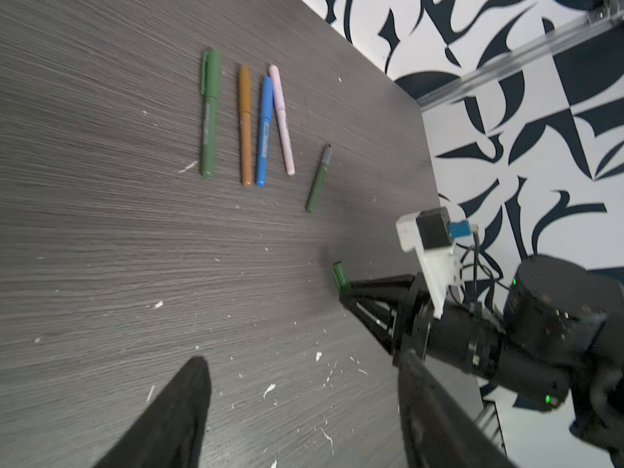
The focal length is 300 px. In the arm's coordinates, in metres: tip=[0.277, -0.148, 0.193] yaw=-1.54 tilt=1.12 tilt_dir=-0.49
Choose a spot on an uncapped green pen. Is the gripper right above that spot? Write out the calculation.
Uncapped green pen: pixel (319, 178)
Going straight down, the gripper lands at: (114, 361)
Offset right in the picture: about 0.214 m
Offset up in the picture: about 0.214 m
Picture right, in the arm's axes = (cos(yaw), sin(yaw)) = (cos(-1.54), sin(-1.54)) = (0.031, -1.000)
Picture up, in the arm's axes = (-sin(yaw), cos(yaw)) = (1.000, 0.031)
Move = offset right * picture right + offset up * picture up = 0.214 * (0.031, -1.000) + 0.214 * (1.000, 0.031) = (0.221, -0.207) m
New position = tip + move = (0.277, -0.148) + (0.221, -0.207) = (0.498, -0.355) m
Distance to move = sqrt(0.221^2 + (-0.207)^2) = 0.303 m
Lined up (within 0.02 m)? 0.303 >= 0.02, so no
